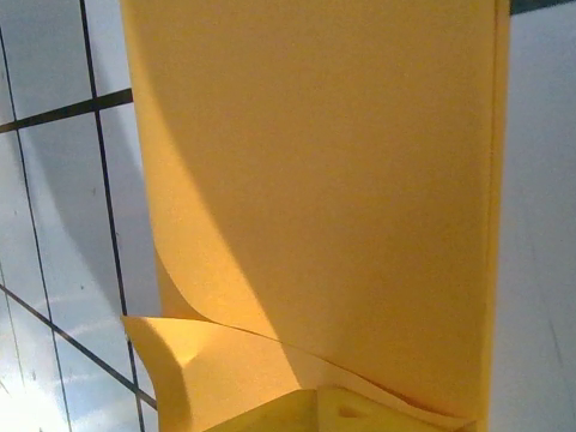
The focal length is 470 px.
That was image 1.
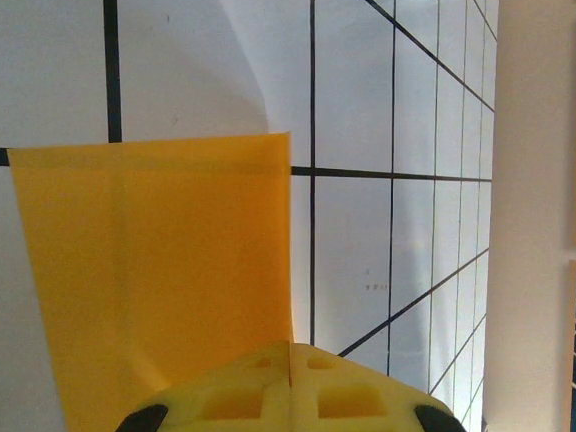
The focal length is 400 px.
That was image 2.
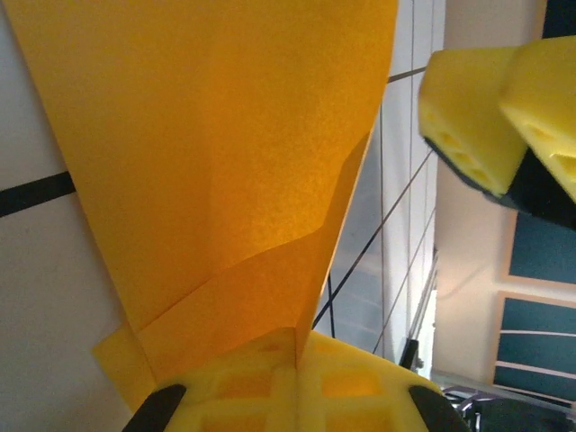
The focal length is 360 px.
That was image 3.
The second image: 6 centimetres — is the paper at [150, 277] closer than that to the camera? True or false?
false
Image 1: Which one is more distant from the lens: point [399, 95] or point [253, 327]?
point [253, 327]
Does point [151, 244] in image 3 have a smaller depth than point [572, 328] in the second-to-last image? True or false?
true
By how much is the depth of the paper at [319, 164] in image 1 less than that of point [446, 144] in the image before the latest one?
28.9 centimetres
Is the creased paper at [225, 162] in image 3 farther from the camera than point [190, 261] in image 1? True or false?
false
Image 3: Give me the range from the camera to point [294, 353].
approximately 7.6 centimetres
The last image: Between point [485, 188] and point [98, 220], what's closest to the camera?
point [98, 220]
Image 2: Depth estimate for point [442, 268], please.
approximately 38.3 centimetres
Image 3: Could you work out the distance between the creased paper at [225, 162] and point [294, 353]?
approximately 5.1 centimetres
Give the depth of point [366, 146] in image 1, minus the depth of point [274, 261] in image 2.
-8.4 centimetres
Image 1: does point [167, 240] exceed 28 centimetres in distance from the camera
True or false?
false
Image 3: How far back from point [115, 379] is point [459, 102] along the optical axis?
approximately 4.0 centimetres
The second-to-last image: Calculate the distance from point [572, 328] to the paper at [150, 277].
approximately 67.0 centimetres
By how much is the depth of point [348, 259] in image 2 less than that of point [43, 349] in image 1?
4.7 centimetres
